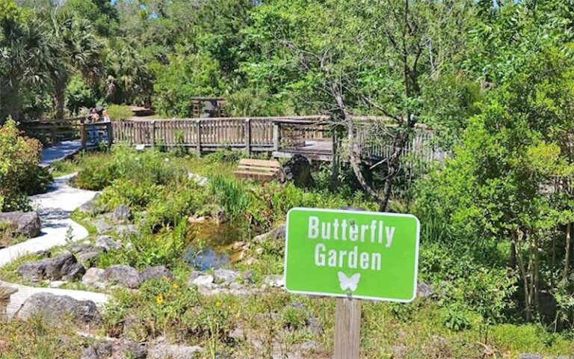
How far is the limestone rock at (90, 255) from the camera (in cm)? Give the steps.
Endpoints: (99, 247), (85, 265)
True size ≈ 33.0 cm
Apparent size = √((99 - 85)² + (265 - 247)²) = 23 px
Focal length ≈ 560 px
Depth = focal length · true size / apparent size = 560 · 33.0 / 23 = 803.5 cm
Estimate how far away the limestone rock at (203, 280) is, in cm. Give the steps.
Endpoints: (189, 280), (213, 280)
True size ≈ 30.9 cm
Apparent size = 213 - 189 = 24 px
Depth = focal length · true size / apparent size = 560 · 30.9 / 24 = 721.0 cm
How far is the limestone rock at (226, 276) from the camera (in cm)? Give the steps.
Endpoints: (213, 275), (240, 275)
True size ≈ 37.1 cm
Apparent size = 240 - 213 = 27 px
Depth = focal length · true size / apparent size = 560 · 37.1 / 27 = 769.5 cm
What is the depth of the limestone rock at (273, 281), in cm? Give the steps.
Endpoints: (262, 281), (284, 281)
True size ≈ 28.8 cm
Apparent size = 284 - 262 = 22 px
Depth = focal length · true size / apparent size = 560 · 28.8 / 22 = 733.1 cm
